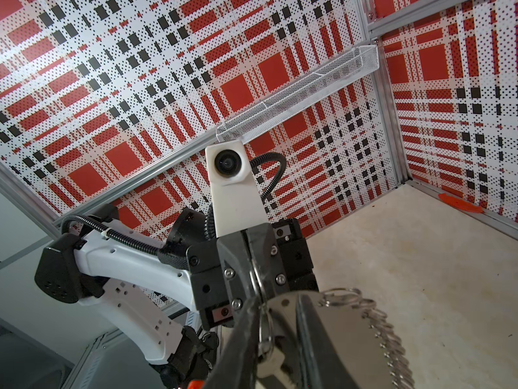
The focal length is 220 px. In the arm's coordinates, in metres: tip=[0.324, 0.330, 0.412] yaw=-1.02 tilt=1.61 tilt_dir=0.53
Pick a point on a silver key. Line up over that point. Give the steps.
Silver key: at (272, 357)
Spot straight below the gripper: (283, 331)
Error right in the picture ≈ -0.007 m
Error up in the picture ≈ -0.006 m
Picture right, in the arm's axes = (cos(yaw), sin(yaw)) = (cos(-1.02), sin(-1.02)) = (0.523, -0.852)
Picture up, in the arm's axes = (-sin(yaw), cos(yaw)) = (0.852, 0.523)
Move = error right × picture right + error up × picture up = -0.007 × (0.523, -0.852) + (-0.006) × (0.852, 0.523) = (-0.009, 0.003) m
Goal = tip + move = (0.324, 0.330) + (-0.009, 0.003) = (0.315, 0.333) m
Distance to move = √((-0.009)² + 0.003²) = 0.009 m
Already lined up (within 0.02 m)? 0.009 < 0.02, so yes
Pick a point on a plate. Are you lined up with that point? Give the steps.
Plate: at (342, 337)
Spot straight below the gripper: (283, 331)
Error right in the picture ≈ 0.024 m
Error up in the picture ≈ -0.003 m
Picture right, in the arm's axes = (cos(yaw), sin(yaw)) = (cos(-1.02), sin(-1.02)) = (0.523, -0.852)
Picture up, in the arm's axes = (-sin(yaw), cos(yaw)) = (0.852, 0.523)
Move = error right × picture right + error up × picture up = 0.024 × (0.523, -0.852) + (-0.003) × (0.852, 0.523) = (0.010, -0.022) m
Goal = tip + move = (0.324, 0.330) + (0.010, -0.022) = (0.334, 0.308) m
Distance to move = √(0.010² + (-0.022)²) = 0.024 m
Lined up (within 0.02 m)? 0.024 ≥ 0.02, so no
